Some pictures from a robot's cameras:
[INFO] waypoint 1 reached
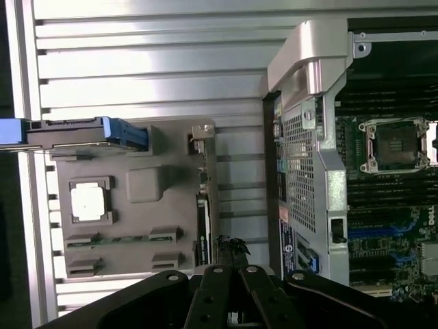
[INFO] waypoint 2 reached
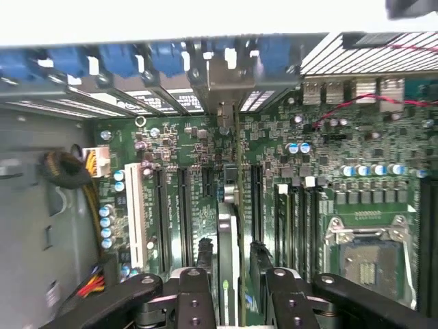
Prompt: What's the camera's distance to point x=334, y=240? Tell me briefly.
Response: Point x=334, y=240 sits about 23.1cm away.

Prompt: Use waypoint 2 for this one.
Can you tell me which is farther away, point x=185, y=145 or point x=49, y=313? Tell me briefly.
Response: Point x=185, y=145 is further away.

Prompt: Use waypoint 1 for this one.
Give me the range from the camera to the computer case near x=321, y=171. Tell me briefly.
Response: About 22.0cm from the camera.

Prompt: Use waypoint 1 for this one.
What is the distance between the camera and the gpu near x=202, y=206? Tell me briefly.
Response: It's 29.8cm away.

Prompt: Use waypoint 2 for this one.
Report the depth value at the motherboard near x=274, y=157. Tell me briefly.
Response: Around 22.7cm.

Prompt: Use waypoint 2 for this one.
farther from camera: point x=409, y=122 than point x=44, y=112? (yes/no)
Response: Yes.

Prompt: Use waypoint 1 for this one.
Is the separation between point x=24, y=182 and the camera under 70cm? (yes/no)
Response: Yes.

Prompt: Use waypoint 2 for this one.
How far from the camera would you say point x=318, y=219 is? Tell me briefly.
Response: About 22.7cm.

